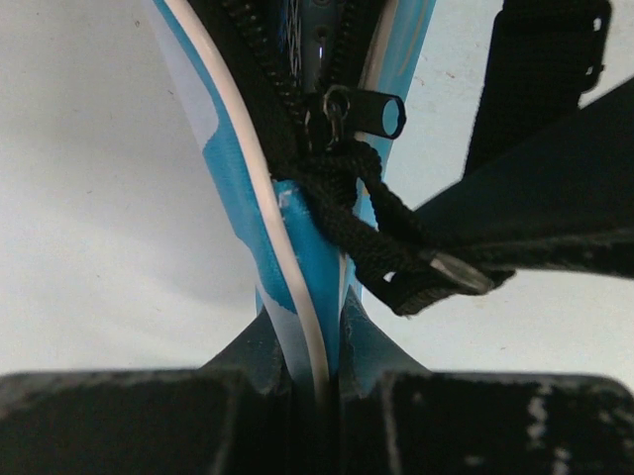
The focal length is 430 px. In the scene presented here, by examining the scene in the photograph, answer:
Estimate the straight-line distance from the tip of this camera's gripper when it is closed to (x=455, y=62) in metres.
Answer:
0.183

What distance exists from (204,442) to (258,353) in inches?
2.05

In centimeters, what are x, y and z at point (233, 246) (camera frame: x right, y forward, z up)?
(-6.5, 33.2, -0.7)

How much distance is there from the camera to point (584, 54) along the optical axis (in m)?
0.087

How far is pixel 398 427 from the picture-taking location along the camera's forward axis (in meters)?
0.037

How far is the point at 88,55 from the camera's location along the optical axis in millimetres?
343

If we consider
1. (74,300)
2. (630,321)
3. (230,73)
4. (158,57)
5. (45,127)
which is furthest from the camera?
(74,300)

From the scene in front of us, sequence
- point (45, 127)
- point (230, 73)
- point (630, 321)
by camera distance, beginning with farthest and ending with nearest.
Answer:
1. point (45, 127)
2. point (630, 321)
3. point (230, 73)

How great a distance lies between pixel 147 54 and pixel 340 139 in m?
0.301

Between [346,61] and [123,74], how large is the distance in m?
0.309

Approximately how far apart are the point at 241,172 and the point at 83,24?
0.351 metres

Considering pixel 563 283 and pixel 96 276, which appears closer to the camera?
pixel 563 283

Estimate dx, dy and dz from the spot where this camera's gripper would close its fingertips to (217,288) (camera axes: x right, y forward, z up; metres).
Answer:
(-0.081, 0.196, -0.023)

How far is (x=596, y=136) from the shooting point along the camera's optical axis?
63 millimetres

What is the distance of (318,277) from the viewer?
0.080m

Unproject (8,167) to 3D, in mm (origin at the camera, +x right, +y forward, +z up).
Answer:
(-287, 399, 65)

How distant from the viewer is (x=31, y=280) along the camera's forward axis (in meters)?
0.419

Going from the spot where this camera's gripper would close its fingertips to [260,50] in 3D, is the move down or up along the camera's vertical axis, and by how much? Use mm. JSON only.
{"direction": "up", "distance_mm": 51}

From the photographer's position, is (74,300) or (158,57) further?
(74,300)

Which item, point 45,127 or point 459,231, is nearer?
point 459,231

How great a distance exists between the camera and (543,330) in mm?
268

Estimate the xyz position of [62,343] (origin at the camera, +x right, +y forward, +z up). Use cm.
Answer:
(-25.0, 42.2, -10.5)

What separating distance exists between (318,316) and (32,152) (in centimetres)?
40.8

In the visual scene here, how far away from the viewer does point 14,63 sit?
372 millimetres

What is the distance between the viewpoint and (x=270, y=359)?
8.1cm

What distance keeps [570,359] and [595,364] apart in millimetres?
15

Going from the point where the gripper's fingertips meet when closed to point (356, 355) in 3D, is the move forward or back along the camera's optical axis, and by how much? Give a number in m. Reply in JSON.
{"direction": "back", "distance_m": 0.066}
